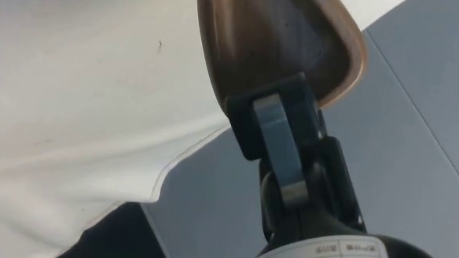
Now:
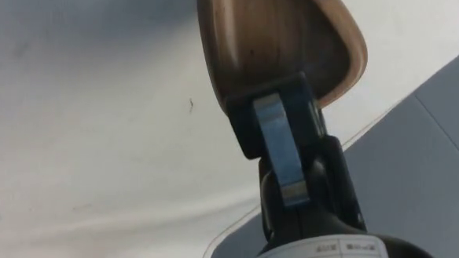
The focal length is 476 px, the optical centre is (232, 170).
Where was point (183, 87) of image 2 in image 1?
[155, 28]
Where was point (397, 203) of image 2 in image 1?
[333, 124]
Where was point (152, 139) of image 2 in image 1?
[120, 77]
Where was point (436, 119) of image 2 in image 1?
[376, 43]
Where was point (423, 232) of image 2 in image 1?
[354, 151]
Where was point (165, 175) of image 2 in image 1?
[128, 109]
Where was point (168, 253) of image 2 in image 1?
[123, 179]
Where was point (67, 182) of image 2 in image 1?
[32, 119]
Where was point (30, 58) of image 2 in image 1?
[6, 4]
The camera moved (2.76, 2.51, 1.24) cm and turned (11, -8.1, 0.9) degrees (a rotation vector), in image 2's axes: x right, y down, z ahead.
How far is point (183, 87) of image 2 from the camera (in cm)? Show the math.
Match in image 1: (155, 28)
Lens distortion: small
With the camera's turn undone = (155, 28) rotated by (-11, 8.1, -0.9) degrees = (223, 125)
Parallax in x = 223 - 183 = 40 px
Pixels from centre = 223 - 232 = -9 px
Depth = (focal length * move right - pixels from centre * move ahead) / parallax = (476 * 2.76 - (-9) * 1.24) / 40 = (1313.76 - (-11.16)) / 40 = 1324.92 / 40 = 33.1 cm
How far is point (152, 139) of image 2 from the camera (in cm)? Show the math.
Match in image 1: (120, 77)
Lens distortion: small
With the camera's turn undone = (120, 77) rotated by (-11, 8.1, -0.9) degrees = (190, 172)
Parallax in x = 190 - 152 = 38 px
Pixels from centre = 190 - 232 = -42 px
Depth = (focal length * move right - pixels from centre * move ahead) / parallax = (476 * 2.76 - (-42) * 1.24) / 38 = (1313.76 - (-52.08)) / 38 = 1365.84 / 38 = 35.9 cm
